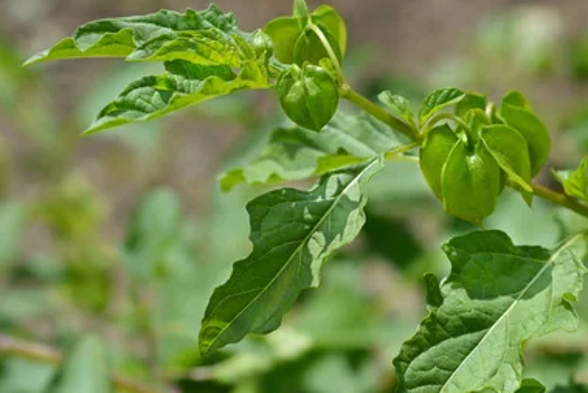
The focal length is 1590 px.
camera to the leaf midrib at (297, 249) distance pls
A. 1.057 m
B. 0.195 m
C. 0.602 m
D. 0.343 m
D.
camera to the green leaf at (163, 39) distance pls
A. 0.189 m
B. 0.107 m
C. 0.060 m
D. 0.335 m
D.
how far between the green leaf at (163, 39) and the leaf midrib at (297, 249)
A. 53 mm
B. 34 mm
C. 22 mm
A.
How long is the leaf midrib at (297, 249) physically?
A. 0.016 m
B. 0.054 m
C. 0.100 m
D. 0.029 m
B.
